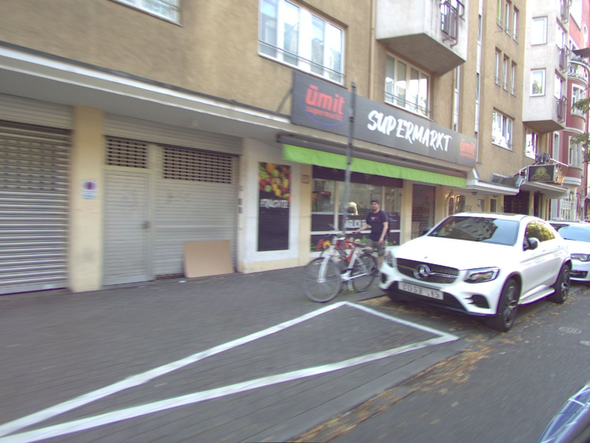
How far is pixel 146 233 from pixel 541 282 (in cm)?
701

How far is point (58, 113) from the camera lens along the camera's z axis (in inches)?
229

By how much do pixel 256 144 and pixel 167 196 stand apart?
91.3 inches

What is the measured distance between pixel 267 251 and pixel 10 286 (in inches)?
191

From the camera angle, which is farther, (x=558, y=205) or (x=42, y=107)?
(x=558, y=205)

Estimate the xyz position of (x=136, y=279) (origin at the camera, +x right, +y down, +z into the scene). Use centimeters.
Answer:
(-305, 107, 697)

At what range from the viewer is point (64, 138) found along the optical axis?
20.1 feet

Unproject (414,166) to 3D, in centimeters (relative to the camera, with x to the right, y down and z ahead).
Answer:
(356, -158, 1101)

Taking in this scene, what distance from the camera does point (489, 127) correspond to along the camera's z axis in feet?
56.1

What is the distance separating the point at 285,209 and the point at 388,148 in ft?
10.7

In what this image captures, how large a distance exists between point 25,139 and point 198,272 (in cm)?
380

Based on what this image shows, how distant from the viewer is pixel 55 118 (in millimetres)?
5797

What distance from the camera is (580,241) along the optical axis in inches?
365

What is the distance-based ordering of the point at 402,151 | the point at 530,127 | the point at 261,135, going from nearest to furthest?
1. the point at 261,135
2. the point at 402,151
3. the point at 530,127

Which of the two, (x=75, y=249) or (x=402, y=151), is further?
(x=402, y=151)

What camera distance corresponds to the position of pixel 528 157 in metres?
20.9

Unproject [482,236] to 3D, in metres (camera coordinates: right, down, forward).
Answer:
(3.62, 0.27, 7.16)

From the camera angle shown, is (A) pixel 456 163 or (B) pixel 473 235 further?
(A) pixel 456 163

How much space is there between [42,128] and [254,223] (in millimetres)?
4309

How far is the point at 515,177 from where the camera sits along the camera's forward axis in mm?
17006

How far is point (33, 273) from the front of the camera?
5.92 meters

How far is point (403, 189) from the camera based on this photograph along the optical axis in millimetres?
12787

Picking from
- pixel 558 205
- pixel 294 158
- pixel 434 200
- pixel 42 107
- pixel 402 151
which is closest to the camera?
pixel 42 107
